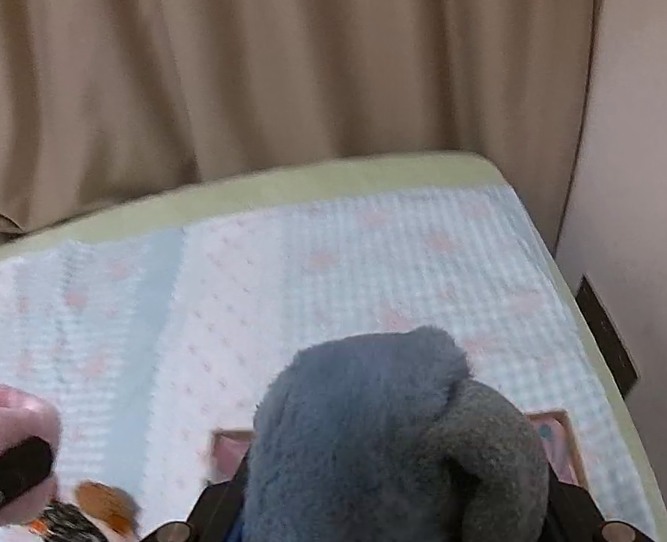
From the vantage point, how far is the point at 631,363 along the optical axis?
0.65m

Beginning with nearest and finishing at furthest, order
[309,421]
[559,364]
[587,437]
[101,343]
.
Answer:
[309,421] < [587,437] < [559,364] < [101,343]

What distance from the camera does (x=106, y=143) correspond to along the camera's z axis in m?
0.81

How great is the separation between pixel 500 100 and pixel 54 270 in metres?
0.86

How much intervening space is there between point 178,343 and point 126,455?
0.543 feet

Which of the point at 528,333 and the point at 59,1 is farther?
the point at 59,1

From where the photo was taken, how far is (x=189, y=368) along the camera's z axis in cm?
55.3

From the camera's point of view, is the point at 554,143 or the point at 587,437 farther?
the point at 554,143

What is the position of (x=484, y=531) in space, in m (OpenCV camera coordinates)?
(0.025, 0.044, 0.067)

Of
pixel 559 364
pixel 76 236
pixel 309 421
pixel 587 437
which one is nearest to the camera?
pixel 309 421

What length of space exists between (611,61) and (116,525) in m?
0.91

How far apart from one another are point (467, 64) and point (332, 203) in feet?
1.19

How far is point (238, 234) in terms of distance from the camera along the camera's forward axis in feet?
2.37

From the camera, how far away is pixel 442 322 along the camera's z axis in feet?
1.80

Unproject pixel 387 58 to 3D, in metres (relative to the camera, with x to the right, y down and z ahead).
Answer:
(0.087, -0.385, 0.770)

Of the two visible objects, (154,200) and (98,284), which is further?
(154,200)

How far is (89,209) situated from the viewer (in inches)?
34.15

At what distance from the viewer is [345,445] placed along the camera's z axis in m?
0.08

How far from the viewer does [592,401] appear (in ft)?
1.41

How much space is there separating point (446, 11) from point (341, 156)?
34.3 centimetres

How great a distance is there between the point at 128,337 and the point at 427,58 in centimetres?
67.0

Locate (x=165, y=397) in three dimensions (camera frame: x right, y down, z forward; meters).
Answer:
(-0.209, 0.150, 0.527)

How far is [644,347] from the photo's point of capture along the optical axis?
0.61 metres
